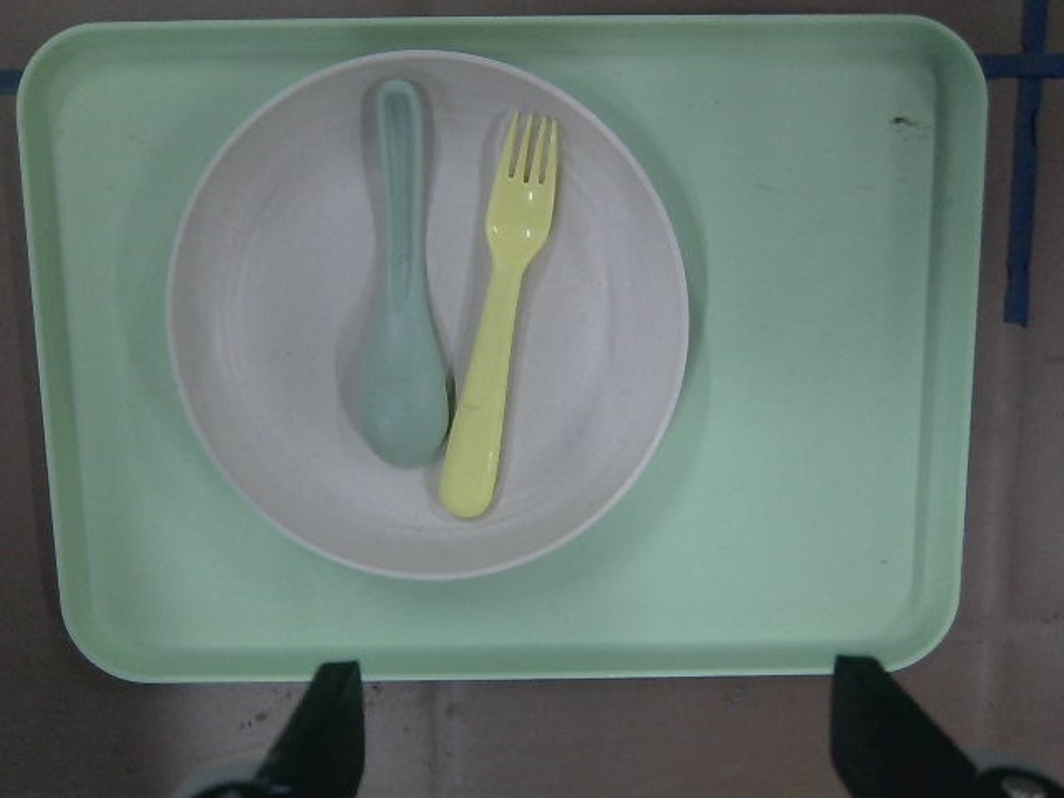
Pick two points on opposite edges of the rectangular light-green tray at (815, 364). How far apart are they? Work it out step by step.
Real size ≈ 37.9 cm
Edges: (38, 353), (973, 344)
Size in the image = sqrt((973 - 38)^2 + (353 - 344)^2) = 935 px
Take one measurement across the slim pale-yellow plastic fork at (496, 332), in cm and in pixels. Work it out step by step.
Real size ≈ 16.2 cm
Edges: (459, 518), (540, 115)
Size in the image = sqrt((540 - 459)^2 + (518 - 115)^2) = 411 px
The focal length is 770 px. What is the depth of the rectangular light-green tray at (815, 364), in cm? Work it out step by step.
Distance from the camera = focal length * real size / size in the image = 770 * 37.9 / 935 = 31.2 cm
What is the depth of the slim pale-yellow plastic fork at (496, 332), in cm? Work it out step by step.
Distance from the camera = focal length * real size / size in the image = 770 * 16.2 / 411 = 30.4 cm
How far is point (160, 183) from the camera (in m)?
0.31
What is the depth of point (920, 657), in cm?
32.1
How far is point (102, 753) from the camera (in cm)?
33.3
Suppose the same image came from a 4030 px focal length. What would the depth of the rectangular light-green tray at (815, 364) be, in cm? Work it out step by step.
Distance from the camera = focal length * real size / size in the image = 4030 * 37.9 / 935 = 163.4 cm
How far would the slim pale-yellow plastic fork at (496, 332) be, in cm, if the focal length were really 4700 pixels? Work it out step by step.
Distance from the camera = focal length * real size / size in the image = 4700 * 16.2 / 411 = 185.3 cm
